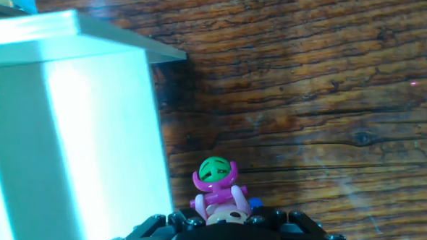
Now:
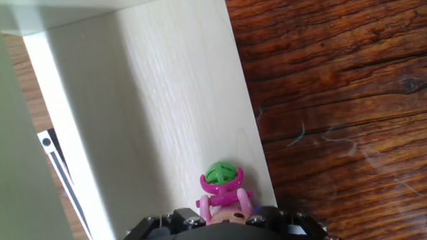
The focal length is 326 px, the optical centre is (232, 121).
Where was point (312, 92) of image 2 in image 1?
[266, 132]
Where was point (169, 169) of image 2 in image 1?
[78, 215]
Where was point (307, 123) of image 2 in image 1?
[258, 161]
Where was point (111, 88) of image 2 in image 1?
[31, 133]
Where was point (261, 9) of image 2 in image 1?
[226, 47]
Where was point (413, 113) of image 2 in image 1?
[362, 165]
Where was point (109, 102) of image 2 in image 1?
[27, 145]
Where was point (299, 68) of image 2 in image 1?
[256, 107]
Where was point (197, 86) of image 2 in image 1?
[112, 142]
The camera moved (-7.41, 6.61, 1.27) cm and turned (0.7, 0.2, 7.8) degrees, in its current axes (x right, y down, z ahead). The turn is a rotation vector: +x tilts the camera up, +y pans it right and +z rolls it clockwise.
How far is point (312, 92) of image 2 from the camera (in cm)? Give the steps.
In image 1: (266, 132)
Lens distortion: small
With the camera's turn undone = (266, 132) rotated by (-0.7, -0.2, -7.8) degrees = (266, 131)
Parallax in x = 266 - 312 = -46 px
Pixels from centre = 266 - 232 = 34 px
Depth = (focal length * move right - pixels from centre * move ahead) / parallax = (326 * (-7.41) - 34 * 1.27) / (-46) = (-2415.66 - 43.18) / (-46) = -2458.84 / (-46) = 53.5 cm
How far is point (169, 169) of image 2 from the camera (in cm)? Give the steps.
In image 1: (78, 215)
Lens distortion: small
With the camera's turn undone = (78, 215) rotated by (-0.7, -0.2, -7.8) degrees = (91, 240)
Parallax in x = 91 - 169 = -78 px
Pixels from centre = 91 - 232 = -141 px
Depth = (focal length * move right - pixels from centre * move ahead) / parallax = (326 * (-7.41) - (-141) * 1.27) / (-78) = (-2415.66 - (-179.07)) / (-78) = -2236.59 / (-78) = 28.7 cm
